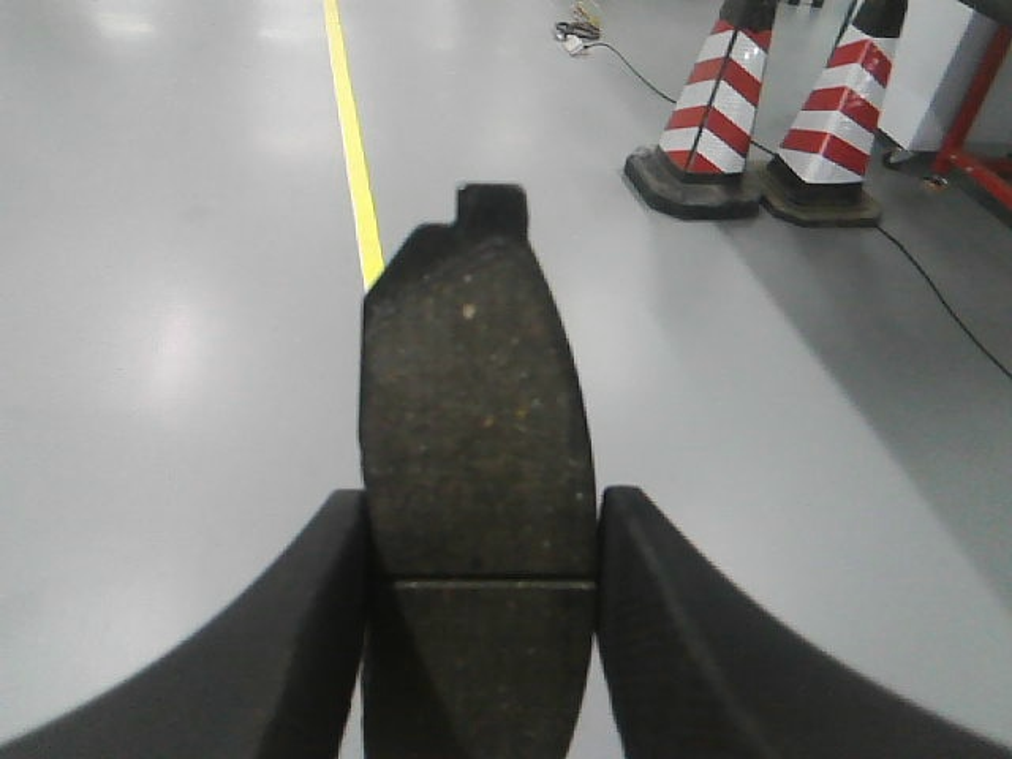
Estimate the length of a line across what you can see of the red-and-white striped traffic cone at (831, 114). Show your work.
True span: about 54.1 cm
Edges: (818, 225), (842, 34)
Span in the image = sqrt((842 - 818)^2 + (225 - 34)^2) = 193 px
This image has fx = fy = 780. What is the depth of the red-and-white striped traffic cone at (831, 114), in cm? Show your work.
Depth = focal length * true span / span in the image = 780 * 54.1 / 193 = 218.6 cm
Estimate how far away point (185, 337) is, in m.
1.633
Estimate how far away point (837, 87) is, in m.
2.257
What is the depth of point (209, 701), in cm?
6.6
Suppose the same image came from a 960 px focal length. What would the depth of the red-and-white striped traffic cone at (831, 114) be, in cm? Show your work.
Depth = focal length * true span / span in the image = 960 * 54.1 / 193 = 269.1 cm
